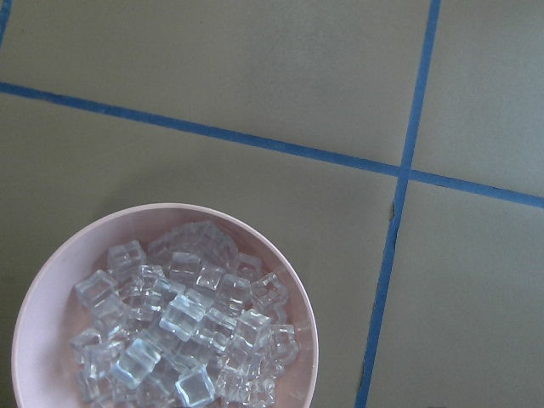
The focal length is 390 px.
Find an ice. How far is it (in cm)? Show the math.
Pixel: (93, 289)
Opposite edges: (88, 278), (103, 299)
Size in pixels = sqrt((103 - 88)^2 + (299 - 278)^2) = 26 px
Real size: about 2.1 cm
Distance from the camera = focal length * real size / size in pixels = 390 * 2.1 / 26 = 31.5 cm
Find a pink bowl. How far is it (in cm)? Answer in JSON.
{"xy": [52, 316], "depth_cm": 28.9}
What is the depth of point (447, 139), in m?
0.379
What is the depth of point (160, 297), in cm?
30.2
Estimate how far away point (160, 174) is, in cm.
36.8
